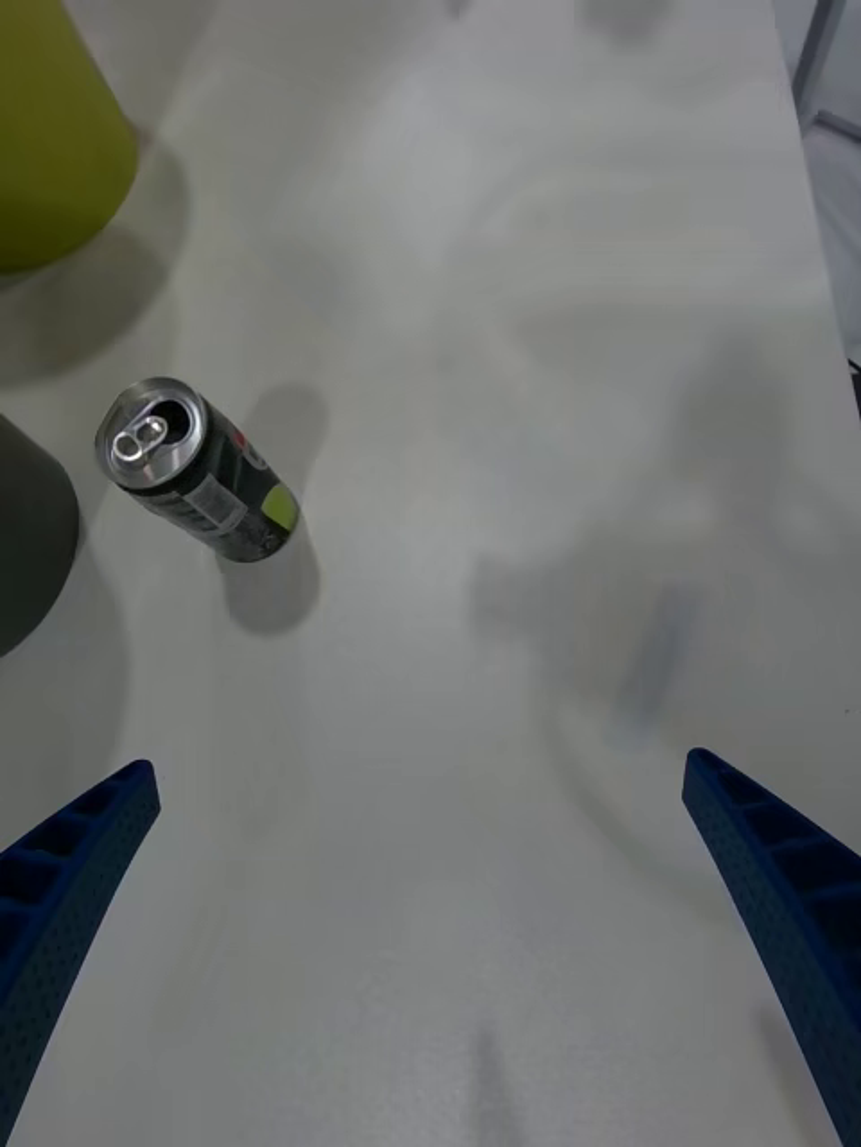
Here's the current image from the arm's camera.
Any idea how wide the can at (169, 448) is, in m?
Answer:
Measured across, the can at (169, 448) comes to 0.05 m.
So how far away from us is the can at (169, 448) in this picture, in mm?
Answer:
The can at (169, 448) lies at roughly 293 mm from the camera.
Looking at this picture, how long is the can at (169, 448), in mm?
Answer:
Along its longest axis, the can at (169, 448) measures 109 mm.
